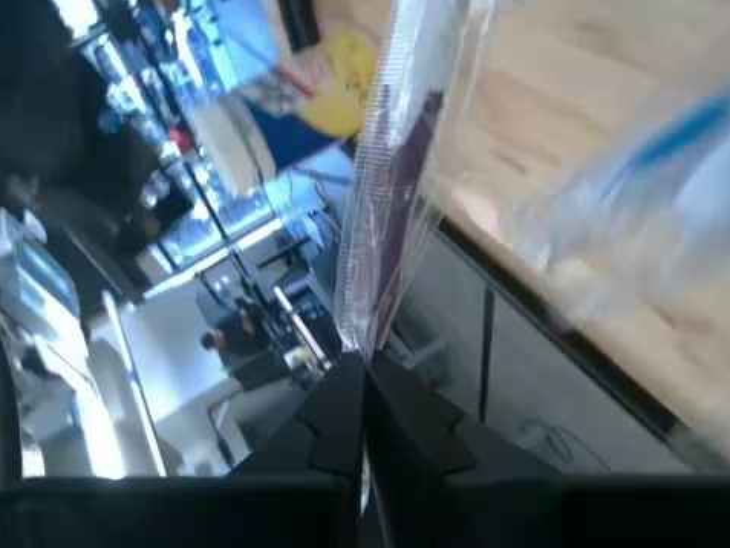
What's the depth of the surface at column 433, row 470 in this frame? -> 0.06 m
What's the depth of the surface at column 123, row 447 in this frame? -> 4.09 m
What's the depth of the surface at column 130, row 437 in this frame? -> 4.14 m
What's the depth of the surface at column 429, row 351 in this frame? -> 3.75 m
